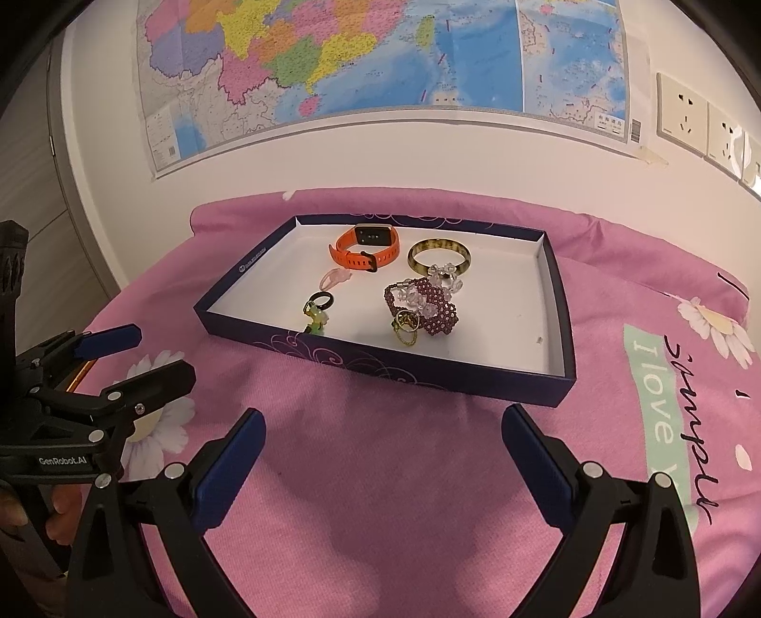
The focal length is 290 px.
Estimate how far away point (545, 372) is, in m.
0.18
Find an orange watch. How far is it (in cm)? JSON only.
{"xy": [371, 235], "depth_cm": 30.4}
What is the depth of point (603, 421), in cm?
14.2
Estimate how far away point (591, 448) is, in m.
0.13
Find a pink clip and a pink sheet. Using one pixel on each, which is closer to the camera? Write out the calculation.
Pink clip: pixel (336, 275), depth ~ 27.0 cm
Pink sheet: pixel (384, 498), depth ~ 13.3 cm
Compare the depths: 13.3 < 27.0
Answer: pink sheet
